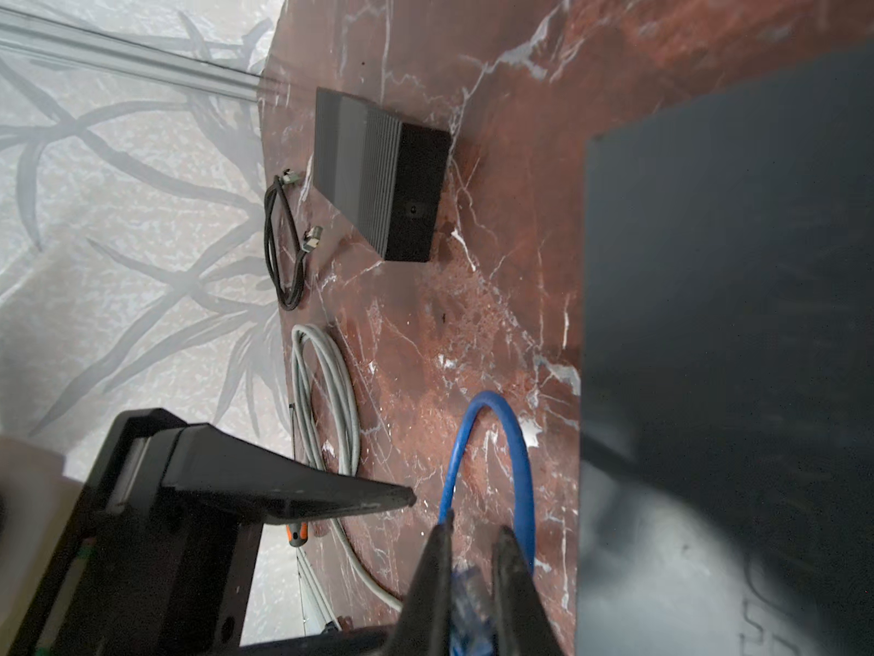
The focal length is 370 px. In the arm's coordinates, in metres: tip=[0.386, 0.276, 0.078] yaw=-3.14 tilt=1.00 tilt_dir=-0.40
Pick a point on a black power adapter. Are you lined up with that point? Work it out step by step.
Black power adapter: pixel (381, 158)
Going straight down, the gripper lands at: (524, 511)
Gap right in the image: about -0.121 m
Gap up in the image: about 0.120 m
Image right, in the arm's axes = (cos(yaw), sin(yaw)) = (cos(-3.14), sin(-3.14)) = (-1.000, -0.002)
Image up, in the arm's axes = (-sin(yaw), cos(yaw)) = (0.002, -1.000)
Move = gap right * image right + gap up * image up = -0.121 * (-1.000, -0.002) + 0.120 * (0.002, -1.000) = (0.121, -0.120) m
New position = tip + move = (0.386, 0.276) + (0.121, -0.120) = (0.507, 0.156) m
Distance to move = sqrt(0.121^2 + (-0.120)^2) = 0.170 m
Lined up (within 0.02 m)? 0.170 >= 0.02, so no
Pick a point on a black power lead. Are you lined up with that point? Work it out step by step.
Black power lead: pixel (304, 249)
Going straight down, the gripper lands at: (524, 511)
Gap right in the image: about -0.314 m
Gap up in the image: about 0.087 m
Image right, in the arm's axes = (cos(yaw), sin(yaw)) = (cos(-3.14), sin(-3.14)) = (-1.000, -0.002)
Image up, in the arm's axes = (-sin(yaw), cos(yaw)) = (0.002, -1.000)
Move = gap right * image right + gap up * image up = -0.314 * (-1.000, -0.002) + 0.087 * (0.002, -1.000) = (0.314, -0.086) m
New position = tip + move = (0.386, 0.276) + (0.314, -0.086) = (0.700, 0.190) m
Distance to move = sqrt(0.314^2 + (-0.086)^2) = 0.326 m
Lined up (within 0.02 m)? 0.326 >= 0.02, so no
